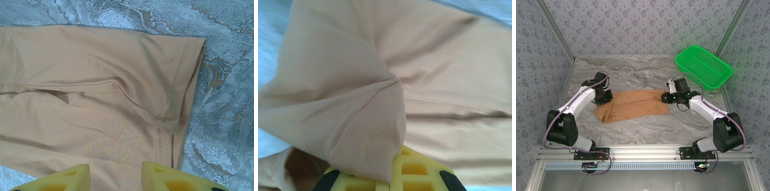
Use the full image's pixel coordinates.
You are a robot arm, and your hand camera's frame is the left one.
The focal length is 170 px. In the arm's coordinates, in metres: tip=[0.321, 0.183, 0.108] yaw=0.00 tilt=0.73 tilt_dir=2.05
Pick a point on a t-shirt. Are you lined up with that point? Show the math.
T-shirt: pixel (104, 105)
Where the gripper would land if it went straight down: (148, 155)
Offset right in the image ≈ -0.049 m
Offset up in the image ≈ 0.056 m
Image right, in the arm's axes = (cos(yaw), sin(yaw)) = (cos(0.00), sin(0.00)) = (1.000, 0.000)
Image up, in the arm's axes = (-sin(yaw), cos(yaw)) = (0.000, 1.000)
Move = offset right × image right + offset up × image up = -0.049 × (1.000, 0.000) + 0.056 × (0.000, 1.000) = (-0.049, 0.056) m
Goal = tip + move = (0.321, 0.183) + (-0.049, 0.056) = (0.272, 0.239) m
Distance to move = √((-0.049)² + 0.056²) = 0.074 m
Lined up (within 0.02 m)? 0.074 ≥ 0.02, so no
